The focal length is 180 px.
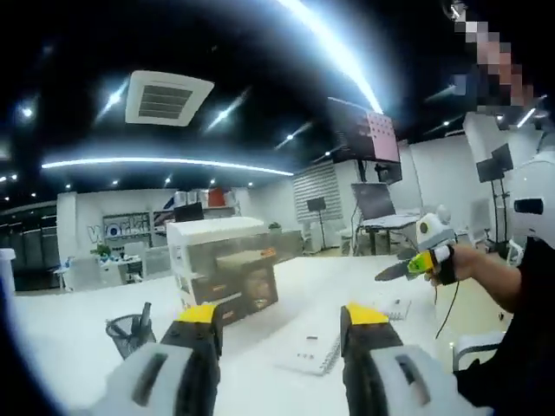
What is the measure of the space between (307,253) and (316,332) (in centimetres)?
455.7

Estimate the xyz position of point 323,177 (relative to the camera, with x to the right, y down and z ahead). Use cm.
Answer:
(126.8, -129.3, 532.3)

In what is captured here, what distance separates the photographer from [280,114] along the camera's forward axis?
282.5cm

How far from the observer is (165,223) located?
438.7cm

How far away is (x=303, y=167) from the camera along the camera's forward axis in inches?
221.33

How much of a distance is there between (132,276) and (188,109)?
266.5 cm

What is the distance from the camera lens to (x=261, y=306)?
432mm

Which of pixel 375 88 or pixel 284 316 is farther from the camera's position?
pixel 375 88

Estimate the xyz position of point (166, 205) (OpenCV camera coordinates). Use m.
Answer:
(-3.376, -0.420, 4.646)

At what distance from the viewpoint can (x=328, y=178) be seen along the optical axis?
5.222 metres

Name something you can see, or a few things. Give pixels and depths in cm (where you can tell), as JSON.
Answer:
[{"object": "dark mesh pen cup", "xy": [129, 334]}, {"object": "spiral notebook", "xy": [308, 353], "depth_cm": 24.3}, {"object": "white desk", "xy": [78, 334]}]

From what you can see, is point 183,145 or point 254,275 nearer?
point 254,275

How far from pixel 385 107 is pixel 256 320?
3.784 meters

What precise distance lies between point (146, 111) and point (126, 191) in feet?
11.815

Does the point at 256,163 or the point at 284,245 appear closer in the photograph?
the point at 284,245

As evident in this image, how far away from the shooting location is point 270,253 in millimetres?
333

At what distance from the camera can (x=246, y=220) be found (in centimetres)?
50.7

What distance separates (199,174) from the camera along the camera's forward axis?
15.379 feet
